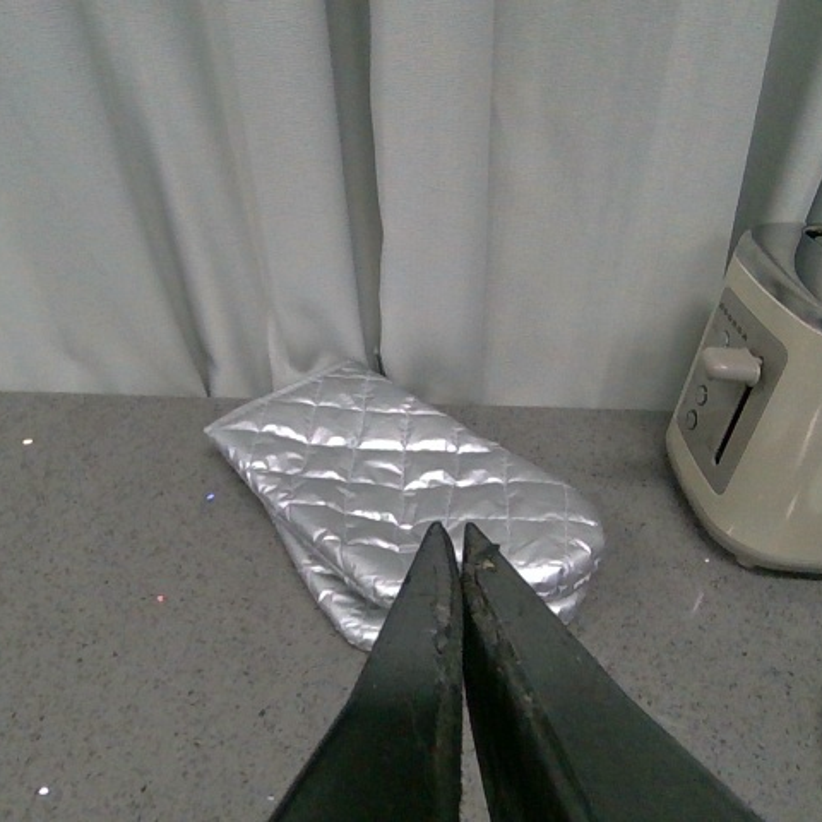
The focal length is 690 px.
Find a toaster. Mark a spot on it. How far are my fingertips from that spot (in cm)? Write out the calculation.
Where the fingertips would meet: pixel (446, 545), depth ~ 10.2 cm
Toaster: pixel (798, 420), depth ~ 37.9 cm
Forward = object depth - fingertip depth = 37.9 - 10.2 = 27.7 cm
Right of the fingertips ~ 22.5 cm
Down from the fingertips ~ -1.9 cm
Total distance = sqrt(forward**2 + right**2 + down**2) = sqrt(27.7**2 + 22.5**2 + (-1.9)**2) = 35.7 cm
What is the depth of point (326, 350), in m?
0.574
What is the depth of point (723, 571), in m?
0.454
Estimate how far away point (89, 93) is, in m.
0.448
